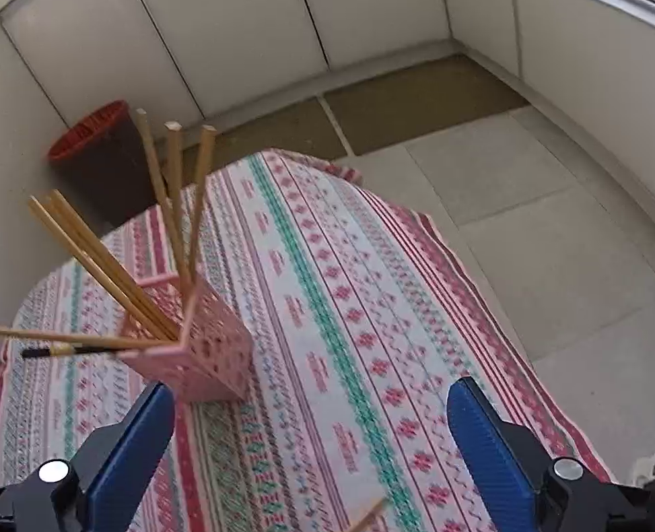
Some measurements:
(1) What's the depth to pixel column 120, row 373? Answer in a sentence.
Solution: Pixel column 120, row 373 lies at roughly 0.400 m from the camera.
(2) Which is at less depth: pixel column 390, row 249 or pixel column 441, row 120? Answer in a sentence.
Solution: Of pixel column 390, row 249 and pixel column 441, row 120, the one in front from the camera's view is pixel column 390, row 249.
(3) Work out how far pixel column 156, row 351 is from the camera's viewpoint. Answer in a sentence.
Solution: Seen from the camera, pixel column 156, row 351 lies at a depth of 0.271 m.
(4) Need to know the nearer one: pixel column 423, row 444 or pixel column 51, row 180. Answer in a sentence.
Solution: Of pixel column 51, row 180 and pixel column 423, row 444, the one nearer the lens is pixel column 423, row 444.
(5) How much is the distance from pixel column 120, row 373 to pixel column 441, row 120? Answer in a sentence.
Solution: A straight line from pixel column 120, row 373 to pixel column 441, row 120 would be 0.907 m long.
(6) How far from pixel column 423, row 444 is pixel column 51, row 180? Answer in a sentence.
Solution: From pixel column 51, row 180 to pixel column 423, row 444 it is 1.096 m.
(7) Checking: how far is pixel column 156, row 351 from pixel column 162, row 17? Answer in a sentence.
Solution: The actual distance between pixel column 156, row 351 and pixel column 162, row 17 is close to 1.027 m.
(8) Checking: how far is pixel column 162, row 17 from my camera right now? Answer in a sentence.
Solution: Pixel column 162, row 17 lies at roughly 0.913 m from the camera.
